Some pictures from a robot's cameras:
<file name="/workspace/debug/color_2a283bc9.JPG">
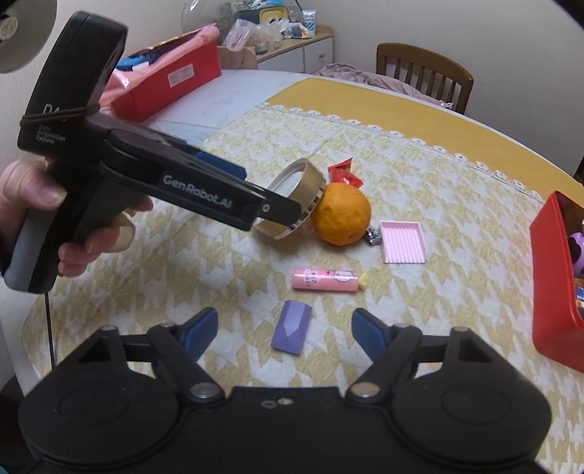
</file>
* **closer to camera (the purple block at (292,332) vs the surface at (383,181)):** The purple block at (292,332).
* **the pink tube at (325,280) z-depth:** 212 mm.
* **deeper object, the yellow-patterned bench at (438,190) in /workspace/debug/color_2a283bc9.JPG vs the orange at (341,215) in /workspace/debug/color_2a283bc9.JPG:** The yellow-patterned bench.
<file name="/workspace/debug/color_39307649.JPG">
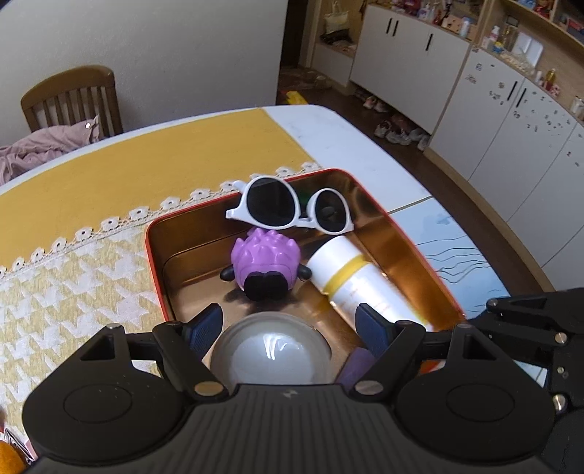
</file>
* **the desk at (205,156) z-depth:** 327 mm.
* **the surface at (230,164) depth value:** 323 mm.
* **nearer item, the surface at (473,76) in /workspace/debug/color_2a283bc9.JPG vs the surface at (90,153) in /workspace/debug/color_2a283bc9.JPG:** The surface at (90,153) in /workspace/debug/color_2a283bc9.JPG.
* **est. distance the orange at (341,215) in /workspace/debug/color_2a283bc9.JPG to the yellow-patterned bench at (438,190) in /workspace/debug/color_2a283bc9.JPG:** 165 mm.
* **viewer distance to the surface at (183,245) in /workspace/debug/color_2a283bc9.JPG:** 264 mm.
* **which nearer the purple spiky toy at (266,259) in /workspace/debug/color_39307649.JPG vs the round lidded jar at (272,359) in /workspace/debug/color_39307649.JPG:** The round lidded jar.
